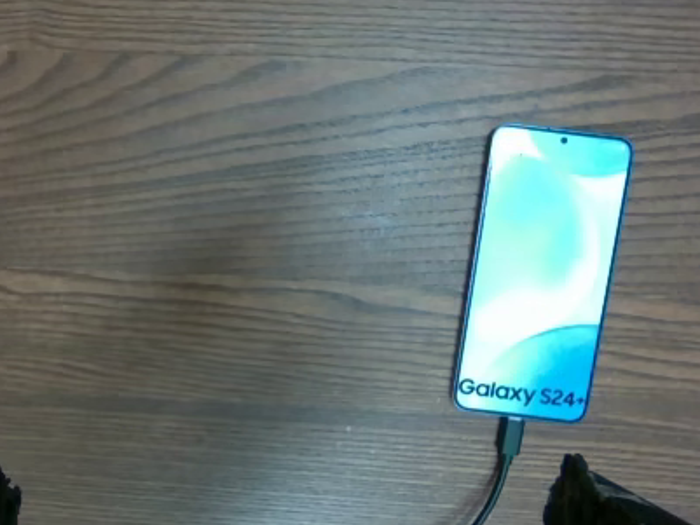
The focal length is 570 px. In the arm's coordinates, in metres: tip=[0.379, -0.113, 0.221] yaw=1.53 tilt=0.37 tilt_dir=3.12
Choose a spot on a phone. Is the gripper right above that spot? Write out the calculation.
Phone: at (555, 173)
Going straight down, the gripper lands at: (288, 321)
Offset right in the picture ≈ 0.143 m
Offset up in the picture ≈ 0.084 m
Picture right, in the arm's axes = (cos(yaw), sin(yaw)) = (cos(1.53), sin(1.53)) = (0.041, 0.999)
Picture up, in the arm's axes = (-sin(yaw), cos(yaw)) = (-0.999, 0.041)
Move = offset right × picture right + offset up × picture up = 0.143 × (0.041, 0.999) + 0.084 × (-0.999, 0.041) = (-0.078, 0.146) m
Target = tip + move = (0.379, -0.113) + (-0.078, 0.146) = (0.301, 0.033) m
Length of the move = √((-0.078)² + 0.146²) = 0.166 m
Lined up (within 0.02 m)? 0.166 ≥ 0.02, so no
